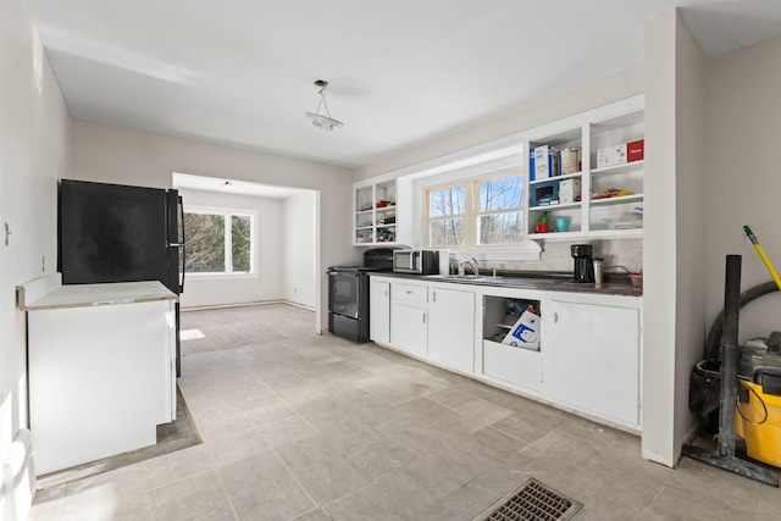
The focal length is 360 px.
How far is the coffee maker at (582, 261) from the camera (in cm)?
285.5
